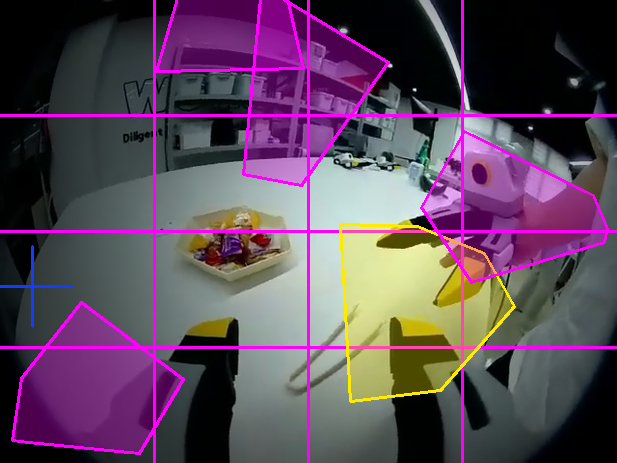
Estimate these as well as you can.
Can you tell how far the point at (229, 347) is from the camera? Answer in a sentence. The z-distance from the camera to the point at (229, 347) is 7.5 cm.
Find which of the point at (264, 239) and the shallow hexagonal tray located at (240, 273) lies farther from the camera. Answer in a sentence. Looking at the point at (264, 239) and the shallow hexagonal tray located at (240, 273), the one further back is the point at (264, 239).
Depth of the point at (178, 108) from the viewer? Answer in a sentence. The z-distance from the camera to the point at (178, 108) is 169.3 cm.
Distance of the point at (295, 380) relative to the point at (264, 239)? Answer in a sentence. Going straight from the point at (264, 239) to the point at (295, 380) covers 22.8 cm.
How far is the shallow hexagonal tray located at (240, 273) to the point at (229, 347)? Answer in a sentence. The distance from the shallow hexagonal tray located at (240, 273) to the point at (229, 347) is 20.7 cm.
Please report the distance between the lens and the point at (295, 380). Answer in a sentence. The depth of the point at (295, 380) is 17.0 cm.
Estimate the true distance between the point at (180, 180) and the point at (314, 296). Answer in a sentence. The distance separating the point at (180, 180) and the point at (314, 296) is roughly 70.2 cm.
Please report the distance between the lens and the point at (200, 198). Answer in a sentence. Seen from the camera, the point at (200, 198) lies at a depth of 53.2 cm.
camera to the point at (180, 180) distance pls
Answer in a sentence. In this image, the depth of the point at (180, 180) is roughly 65.9 cm.
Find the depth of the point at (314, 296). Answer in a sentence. The point at (314, 296) appears at a camera distance of 28.5 cm.
